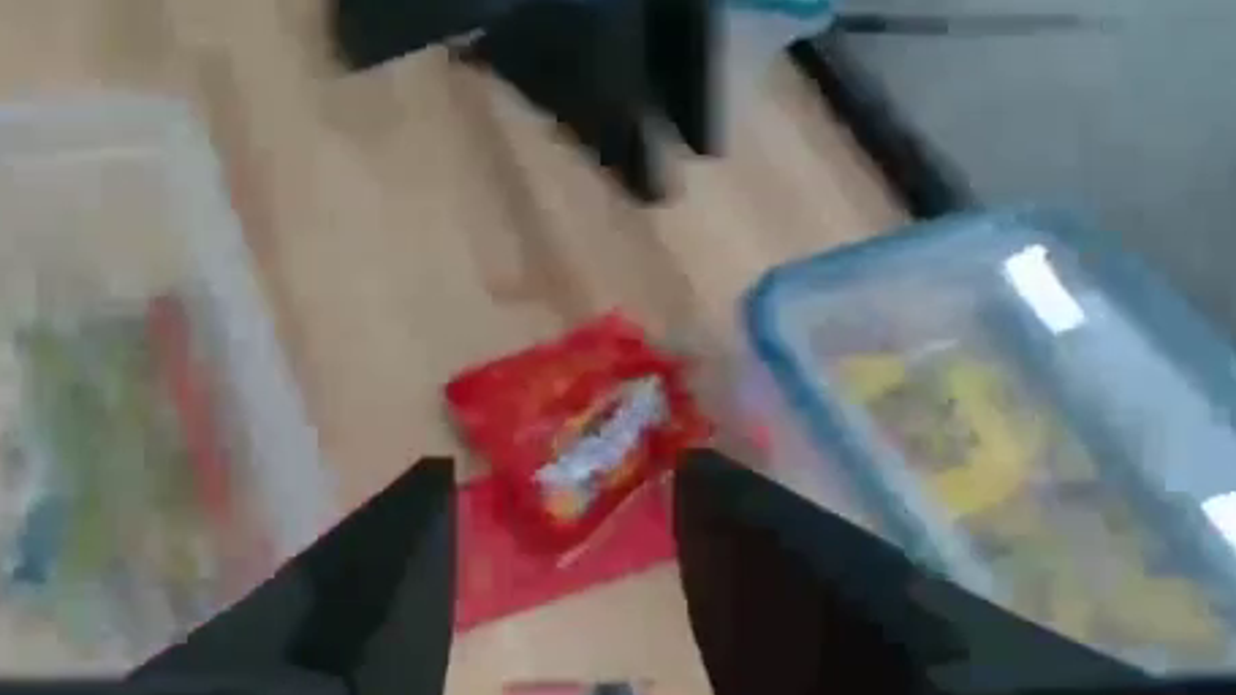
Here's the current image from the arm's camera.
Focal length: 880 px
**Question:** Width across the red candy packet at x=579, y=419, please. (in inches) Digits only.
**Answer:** 2.5

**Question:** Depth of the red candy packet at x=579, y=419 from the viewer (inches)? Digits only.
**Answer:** 11.9

